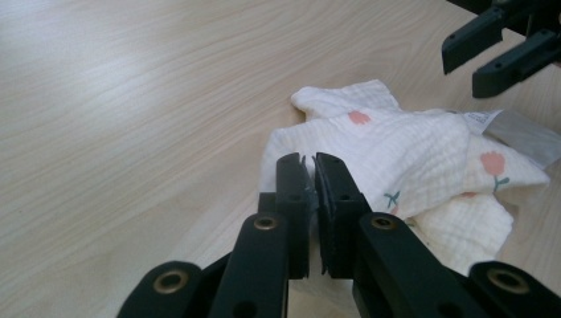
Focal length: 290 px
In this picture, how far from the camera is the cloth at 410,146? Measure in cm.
The depth is 15.5 cm.

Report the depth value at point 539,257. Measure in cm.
I'd estimate 19.4 cm.

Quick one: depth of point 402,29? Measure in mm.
The depth is 368 mm.

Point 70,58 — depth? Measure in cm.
That's 23.7 cm.

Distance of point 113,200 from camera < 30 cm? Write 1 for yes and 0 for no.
1

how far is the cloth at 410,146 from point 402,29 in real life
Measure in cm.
Just about 28.0 cm.

